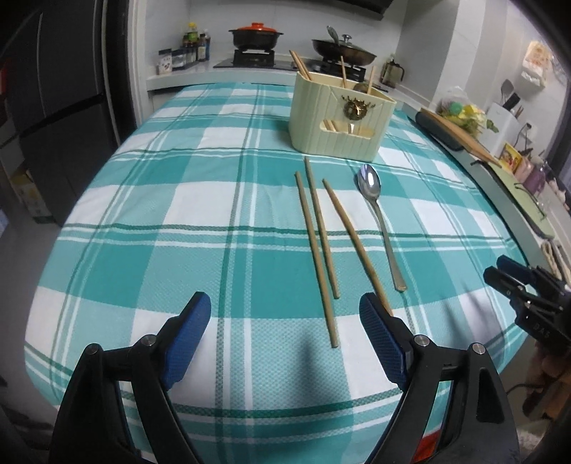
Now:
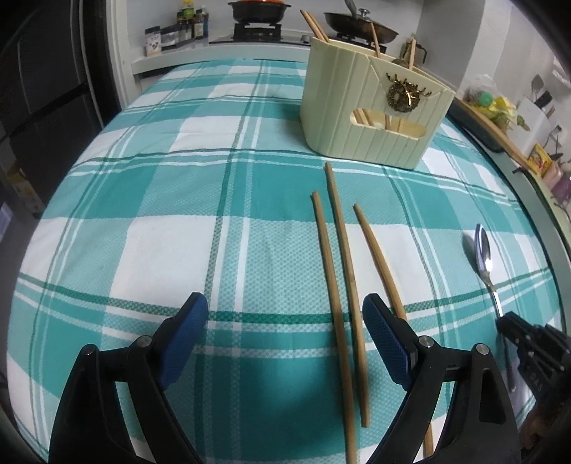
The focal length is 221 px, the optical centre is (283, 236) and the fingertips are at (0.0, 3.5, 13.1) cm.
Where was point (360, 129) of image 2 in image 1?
[327, 133]
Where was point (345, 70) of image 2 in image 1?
[315, 95]
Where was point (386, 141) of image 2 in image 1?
[347, 141]
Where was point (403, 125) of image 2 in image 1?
[358, 129]
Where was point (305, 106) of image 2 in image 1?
[291, 121]
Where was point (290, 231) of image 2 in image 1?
[282, 190]
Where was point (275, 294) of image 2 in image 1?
[273, 218]
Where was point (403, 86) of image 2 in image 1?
[353, 103]
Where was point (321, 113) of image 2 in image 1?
[300, 124]
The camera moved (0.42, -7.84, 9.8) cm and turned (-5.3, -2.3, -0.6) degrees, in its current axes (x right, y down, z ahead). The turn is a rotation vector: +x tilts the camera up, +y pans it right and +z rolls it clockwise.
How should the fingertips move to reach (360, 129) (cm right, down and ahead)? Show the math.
Same point in image 1: (327, 133)
Lens distortion: noticeable, but triangulation still works here
With the camera's turn undone = (327, 133) rotated by (5.3, 2.3, 0.6) degrees = (340, 106)
Shift in y = 106 - 129 = -23 px
Pixels from centre = 106 - 236 = -130 px
Depth = (focal length * move down - pixels from centre * move ahead) / shift = (221 * (-7.84) - (-130) * 9.8) / (-23) = (-1732.64 - (-1274)) / (-23) = -458.64 / (-23) = 19.9 cm
Right of the camera: about 8.0 cm
Down from the camera: about -11.0 cm
From the fingertips = (right, down, depth) - fingertips = (8.0, -11.0, 19.9) - (0.0, 3.5, 13.1) = (8.0, -14.5, 6.8) cm
Would closing now pinch that exact spot? no
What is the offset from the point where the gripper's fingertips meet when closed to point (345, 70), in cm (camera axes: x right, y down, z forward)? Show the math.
Same point in image 1: (315, 95)
Lens distortion: too large to triangulate
Estimated depth: about 14.7 cm
Right of the camera: about 5.4 cm
Down from the camera: about -14.4 cm
From the fingertips = (right, down, depth) - fingertips = (5.4, -14.4, 14.7) - (0.0, 3.5, 13.1) = (5.4, -17.9, 1.6) cm
Would closing now pinch that exact spot? no
